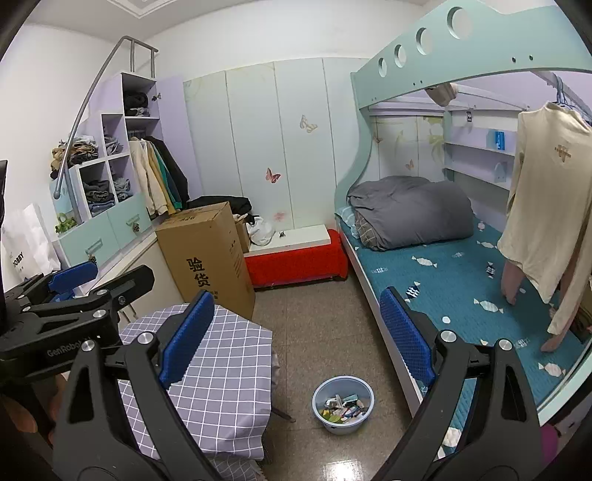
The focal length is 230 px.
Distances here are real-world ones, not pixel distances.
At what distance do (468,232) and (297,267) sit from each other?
1.32 meters

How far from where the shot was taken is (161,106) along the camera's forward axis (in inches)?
57.28

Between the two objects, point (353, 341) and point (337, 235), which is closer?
point (353, 341)

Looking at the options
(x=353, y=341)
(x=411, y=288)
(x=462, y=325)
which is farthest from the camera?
(x=353, y=341)

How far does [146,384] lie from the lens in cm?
4.6

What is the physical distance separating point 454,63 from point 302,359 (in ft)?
5.19

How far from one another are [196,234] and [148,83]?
55.09 inches

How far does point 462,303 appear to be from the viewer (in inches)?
32.02

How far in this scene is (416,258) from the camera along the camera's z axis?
1.24 meters

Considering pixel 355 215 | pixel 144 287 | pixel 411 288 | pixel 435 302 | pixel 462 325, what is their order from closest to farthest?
pixel 144 287
pixel 462 325
pixel 435 302
pixel 411 288
pixel 355 215

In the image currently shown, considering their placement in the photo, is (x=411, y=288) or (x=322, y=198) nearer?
(x=411, y=288)

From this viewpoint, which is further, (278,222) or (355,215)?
(278,222)

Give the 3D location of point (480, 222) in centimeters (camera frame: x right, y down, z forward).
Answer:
(150.5, -4.6, 144.0)

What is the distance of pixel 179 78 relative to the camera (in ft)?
4.64

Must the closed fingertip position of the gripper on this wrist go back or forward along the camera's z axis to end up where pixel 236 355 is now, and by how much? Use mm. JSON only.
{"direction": "forward", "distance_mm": 376}

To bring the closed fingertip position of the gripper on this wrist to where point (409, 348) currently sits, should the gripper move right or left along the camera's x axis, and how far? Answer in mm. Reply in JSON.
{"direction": "right", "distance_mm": 45}

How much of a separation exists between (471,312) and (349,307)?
91.9cm

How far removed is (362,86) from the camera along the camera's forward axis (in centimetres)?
138.0

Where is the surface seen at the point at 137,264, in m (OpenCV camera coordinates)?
(-0.895, 0.205, 1.038)

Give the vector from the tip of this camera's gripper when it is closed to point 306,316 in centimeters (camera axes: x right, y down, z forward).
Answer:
(5.9, 59.4, 141.4)

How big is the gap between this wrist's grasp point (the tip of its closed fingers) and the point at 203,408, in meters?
0.48

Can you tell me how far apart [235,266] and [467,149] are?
81.57 inches

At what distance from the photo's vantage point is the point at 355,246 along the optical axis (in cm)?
150.3

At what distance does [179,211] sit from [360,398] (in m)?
1.61

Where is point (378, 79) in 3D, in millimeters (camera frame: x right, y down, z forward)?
(480, -884, 1089)

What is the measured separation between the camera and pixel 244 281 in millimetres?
1559

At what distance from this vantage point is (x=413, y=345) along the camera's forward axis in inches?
2.85
